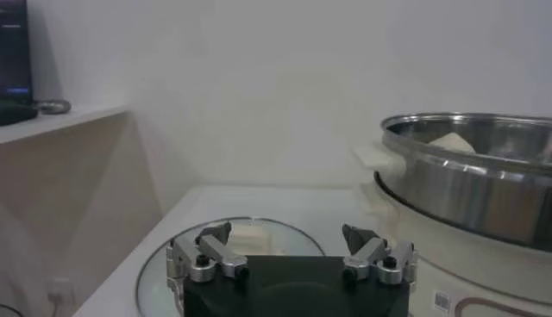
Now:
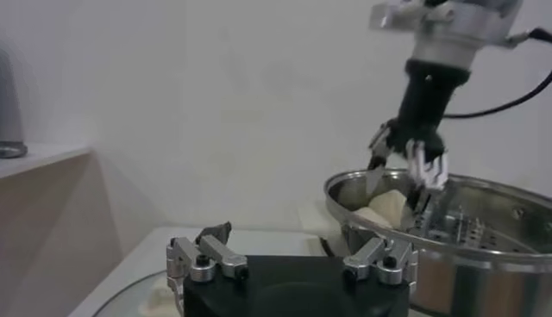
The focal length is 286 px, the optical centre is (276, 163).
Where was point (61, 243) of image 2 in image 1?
[104, 202]
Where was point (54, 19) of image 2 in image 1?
out of view
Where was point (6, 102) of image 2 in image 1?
[45, 63]
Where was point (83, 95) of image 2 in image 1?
[116, 53]
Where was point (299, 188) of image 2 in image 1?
[336, 144]
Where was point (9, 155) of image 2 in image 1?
[55, 111]
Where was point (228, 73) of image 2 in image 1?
[263, 23]
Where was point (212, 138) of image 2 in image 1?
[246, 93]
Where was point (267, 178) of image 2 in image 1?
[303, 134]
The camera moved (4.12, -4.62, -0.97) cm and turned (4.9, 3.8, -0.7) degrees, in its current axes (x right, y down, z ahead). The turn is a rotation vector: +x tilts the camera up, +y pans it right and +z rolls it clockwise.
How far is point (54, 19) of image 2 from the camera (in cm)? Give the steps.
Match in image 1: out of view, so can't triangulate
Depth by eye ≈ 64.6 cm
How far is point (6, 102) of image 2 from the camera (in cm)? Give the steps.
Match in image 1: (45, 63)
Lens distortion: small
Corrected for the turn = (45, 63) rotated by (-4.9, -3.8, 0.7) degrees = (20, 82)
Shift in y = 82 - 102 = -20 px
Pixels from centre = 82 - 163 = -81 px
Depth = (focal length × move down - pixels from centre × move ahead) / shift = (286 × (-4.62) - (-81) × (-0.97)) / (-20) = (-1321.32 - 78.57) / (-20) = -1399.89 / (-20) = 70.0 cm
